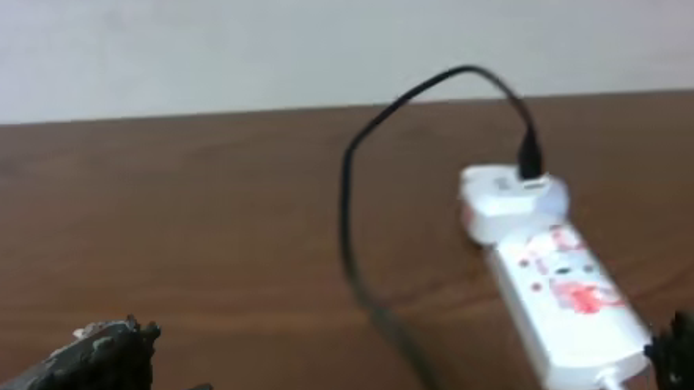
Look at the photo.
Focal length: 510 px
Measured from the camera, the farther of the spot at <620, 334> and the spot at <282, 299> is the spot at <282, 299>.
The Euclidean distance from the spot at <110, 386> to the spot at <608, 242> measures 0.376 meters.
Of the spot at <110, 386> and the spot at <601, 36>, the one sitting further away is the spot at <601, 36>.
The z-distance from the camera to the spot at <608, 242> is 0.378 meters.
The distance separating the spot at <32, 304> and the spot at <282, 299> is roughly 0.170 meters.
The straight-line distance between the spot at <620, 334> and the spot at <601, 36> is 0.437 meters.
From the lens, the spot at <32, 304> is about 0.367 meters away.
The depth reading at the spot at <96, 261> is 0.402 meters.
